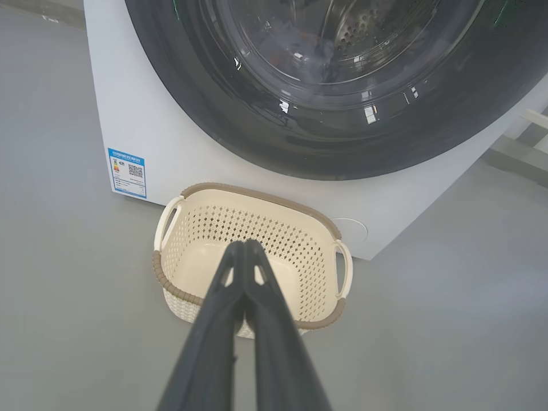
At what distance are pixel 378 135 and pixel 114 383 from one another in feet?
1.550

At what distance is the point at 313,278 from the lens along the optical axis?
499mm

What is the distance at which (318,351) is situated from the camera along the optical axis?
465mm

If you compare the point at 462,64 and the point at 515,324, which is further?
the point at 515,324

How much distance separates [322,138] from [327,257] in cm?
20.8

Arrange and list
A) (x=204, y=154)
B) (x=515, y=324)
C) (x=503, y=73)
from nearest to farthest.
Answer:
(x=503, y=73) < (x=204, y=154) < (x=515, y=324)

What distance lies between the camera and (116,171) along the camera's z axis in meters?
0.481

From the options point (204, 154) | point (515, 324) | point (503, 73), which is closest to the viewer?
point (503, 73)

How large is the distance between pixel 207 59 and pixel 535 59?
13.58 inches

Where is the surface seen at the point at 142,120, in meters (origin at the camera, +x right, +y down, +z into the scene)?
(-0.199, -0.130, 0.399)

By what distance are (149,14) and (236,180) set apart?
10.51 inches

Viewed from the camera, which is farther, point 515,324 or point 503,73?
point 515,324

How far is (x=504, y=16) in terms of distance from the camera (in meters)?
0.266

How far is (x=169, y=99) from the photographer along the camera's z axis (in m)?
0.374

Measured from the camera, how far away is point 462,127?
337 millimetres

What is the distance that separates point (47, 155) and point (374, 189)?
66.1 centimetres

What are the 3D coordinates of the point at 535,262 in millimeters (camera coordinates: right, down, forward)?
(771, 168, 843)

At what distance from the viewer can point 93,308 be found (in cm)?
39.5

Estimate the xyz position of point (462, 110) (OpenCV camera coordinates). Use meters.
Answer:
(0.217, -0.110, 0.325)

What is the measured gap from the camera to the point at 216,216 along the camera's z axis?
505mm

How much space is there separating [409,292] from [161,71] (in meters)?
0.626

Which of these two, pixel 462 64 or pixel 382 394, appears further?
pixel 382 394

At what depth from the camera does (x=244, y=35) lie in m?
0.330
